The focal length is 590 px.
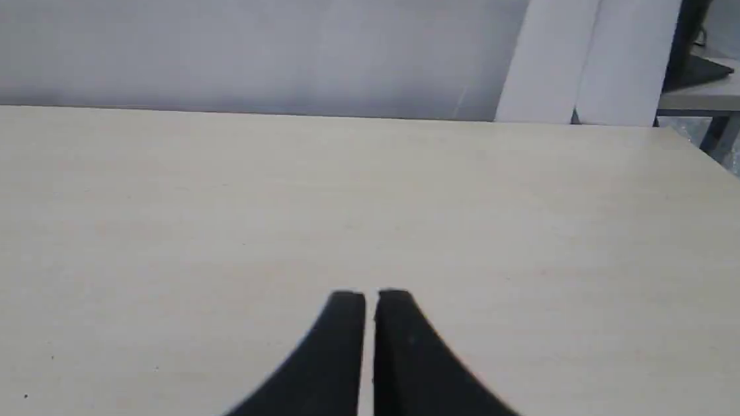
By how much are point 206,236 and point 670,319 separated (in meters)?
0.35

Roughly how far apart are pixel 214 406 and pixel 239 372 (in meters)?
0.03

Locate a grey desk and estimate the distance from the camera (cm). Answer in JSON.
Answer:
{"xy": [717, 86], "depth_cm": 96.4}

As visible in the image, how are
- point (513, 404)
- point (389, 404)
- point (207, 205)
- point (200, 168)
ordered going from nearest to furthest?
point (389, 404) < point (513, 404) < point (207, 205) < point (200, 168)

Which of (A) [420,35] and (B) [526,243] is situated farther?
(A) [420,35]

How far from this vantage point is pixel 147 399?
32.4cm

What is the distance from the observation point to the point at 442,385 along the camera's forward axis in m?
0.08

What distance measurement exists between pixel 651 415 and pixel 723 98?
2.461 feet

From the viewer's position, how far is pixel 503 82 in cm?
75.3

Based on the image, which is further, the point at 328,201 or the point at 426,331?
the point at 328,201

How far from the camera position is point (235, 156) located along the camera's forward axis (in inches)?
23.23

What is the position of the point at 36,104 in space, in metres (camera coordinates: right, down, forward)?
(-0.382, -0.119, 0.676)

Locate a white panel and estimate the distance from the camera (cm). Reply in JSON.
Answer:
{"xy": [580, 51], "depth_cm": 71.7}

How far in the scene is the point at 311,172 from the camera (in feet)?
1.89

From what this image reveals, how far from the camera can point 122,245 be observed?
443mm

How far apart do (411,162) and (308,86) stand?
0.19m

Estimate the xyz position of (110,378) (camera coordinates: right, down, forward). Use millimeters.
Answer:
(-147, 96, 335)

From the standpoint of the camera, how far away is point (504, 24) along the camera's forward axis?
0.71m

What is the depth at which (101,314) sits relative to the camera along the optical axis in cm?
37.7
